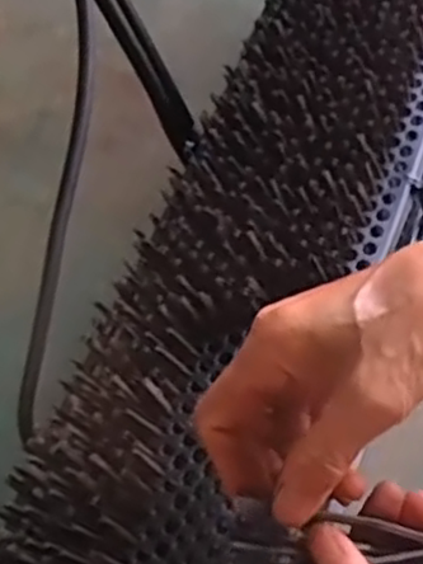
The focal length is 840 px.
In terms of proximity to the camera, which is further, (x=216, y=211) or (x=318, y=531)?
(x=216, y=211)

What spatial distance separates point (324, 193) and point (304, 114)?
6.0 centimetres

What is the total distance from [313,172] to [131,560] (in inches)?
8.88

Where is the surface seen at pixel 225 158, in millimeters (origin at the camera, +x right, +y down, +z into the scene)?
(9, -72, 489)

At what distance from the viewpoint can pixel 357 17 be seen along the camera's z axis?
529 millimetres

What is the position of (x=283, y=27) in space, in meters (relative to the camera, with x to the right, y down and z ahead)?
(0.047, -0.164, 0.540)

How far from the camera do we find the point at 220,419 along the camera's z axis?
0.332 m

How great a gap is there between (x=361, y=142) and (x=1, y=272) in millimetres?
290

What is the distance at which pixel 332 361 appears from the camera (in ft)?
1.013

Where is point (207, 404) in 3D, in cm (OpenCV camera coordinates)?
(-0.1, 4.9, 33.5)

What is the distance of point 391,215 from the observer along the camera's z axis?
468mm

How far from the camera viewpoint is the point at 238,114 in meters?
0.504

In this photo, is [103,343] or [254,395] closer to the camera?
[254,395]

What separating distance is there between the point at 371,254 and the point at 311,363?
158 millimetres

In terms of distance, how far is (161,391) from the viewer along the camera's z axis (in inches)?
17.02

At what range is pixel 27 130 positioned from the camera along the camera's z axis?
2.225 ft

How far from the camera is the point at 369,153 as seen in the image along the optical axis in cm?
47.1

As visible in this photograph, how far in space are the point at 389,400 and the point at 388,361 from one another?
1.5cm

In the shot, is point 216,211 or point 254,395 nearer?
point 254,395

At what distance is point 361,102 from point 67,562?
11.64 inches

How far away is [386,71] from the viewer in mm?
502
